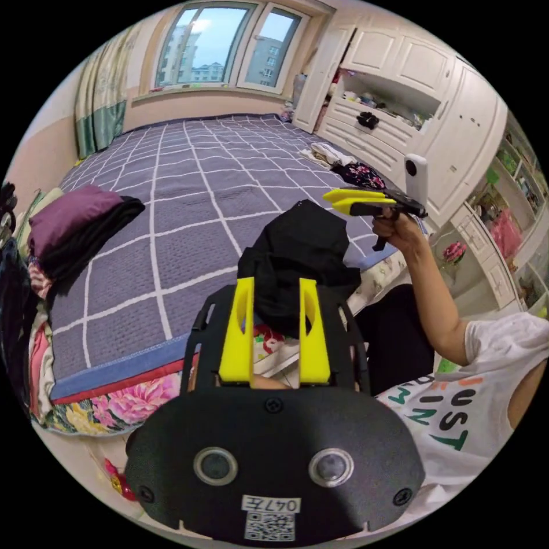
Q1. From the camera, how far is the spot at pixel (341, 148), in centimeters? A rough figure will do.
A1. 112 centimeters.

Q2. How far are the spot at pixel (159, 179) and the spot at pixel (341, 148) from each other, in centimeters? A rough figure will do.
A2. 143 centimeters.

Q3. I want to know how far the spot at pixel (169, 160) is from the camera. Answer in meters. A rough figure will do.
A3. 0.52 meters.

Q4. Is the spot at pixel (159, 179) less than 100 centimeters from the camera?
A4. Yes.

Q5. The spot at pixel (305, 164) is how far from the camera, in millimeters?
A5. 771 millimeters.

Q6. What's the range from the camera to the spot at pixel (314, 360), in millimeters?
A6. 66 millimeters.

